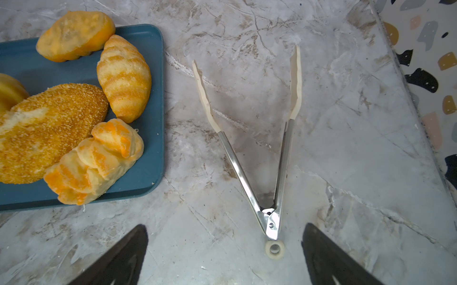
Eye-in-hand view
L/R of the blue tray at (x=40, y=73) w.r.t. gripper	Left.
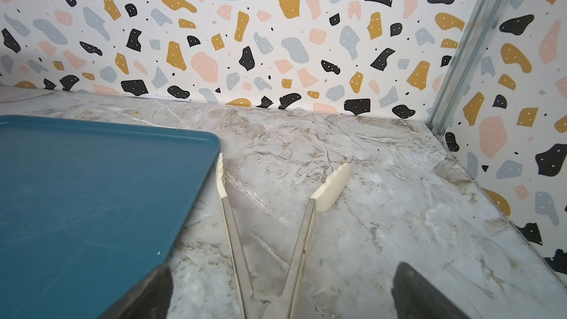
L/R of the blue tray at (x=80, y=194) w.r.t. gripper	Left.
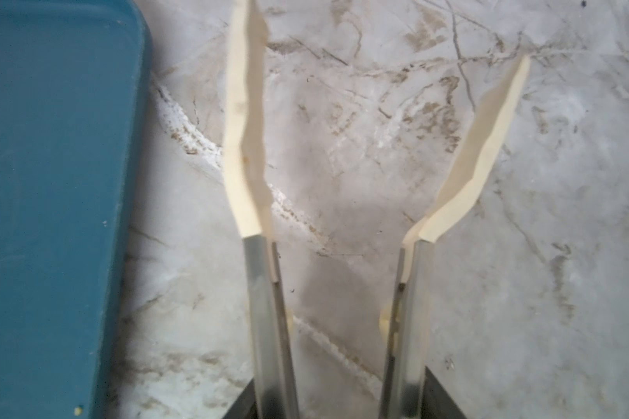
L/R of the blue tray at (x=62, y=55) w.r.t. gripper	Left.
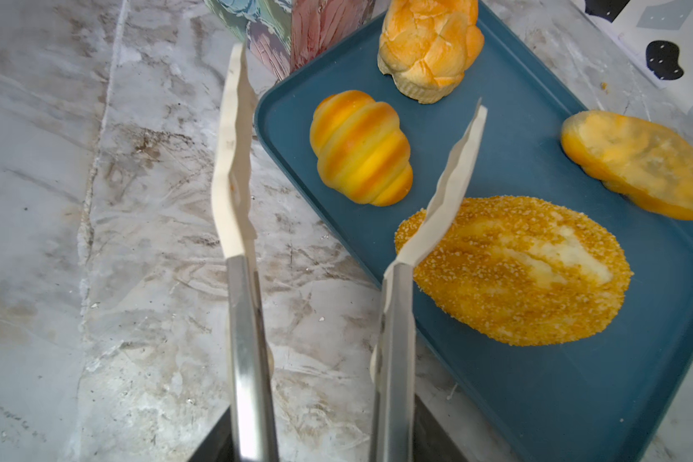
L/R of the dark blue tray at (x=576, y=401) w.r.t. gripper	Right.
